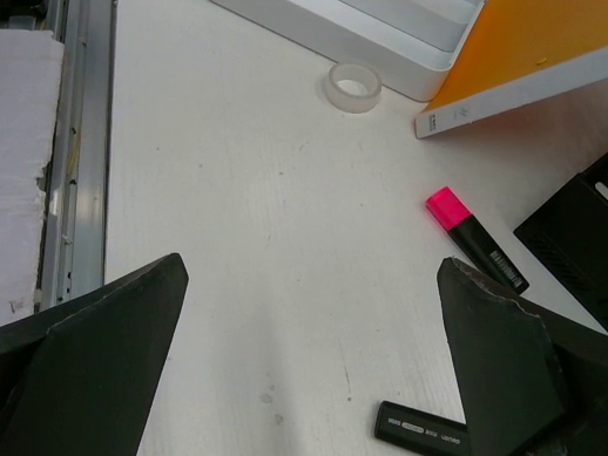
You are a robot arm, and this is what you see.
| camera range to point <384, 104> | 44.0 cm |
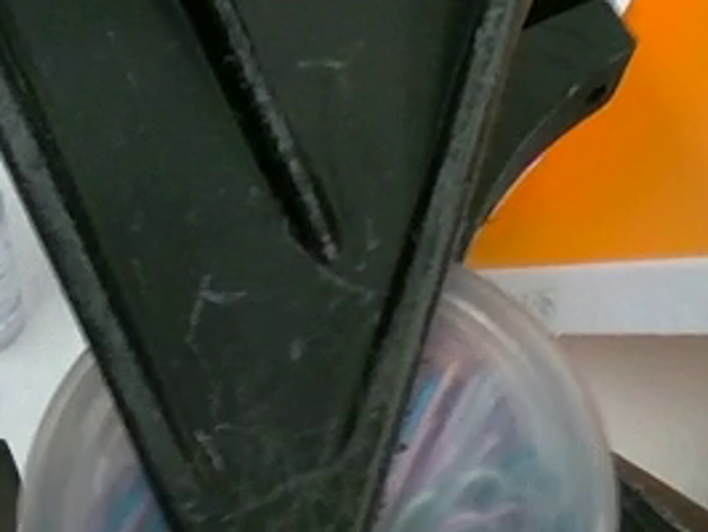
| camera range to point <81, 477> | 11.2 cm |
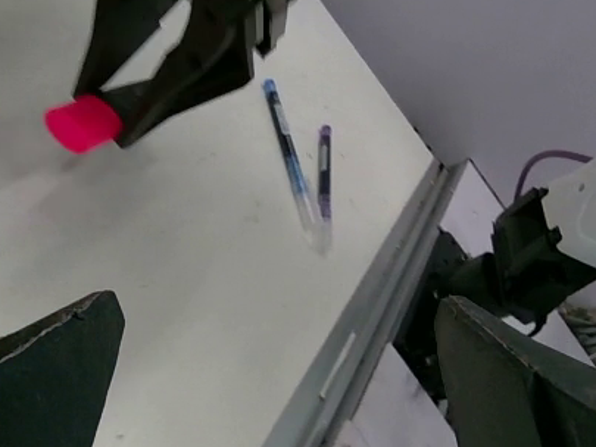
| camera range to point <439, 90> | 74.4 cm |
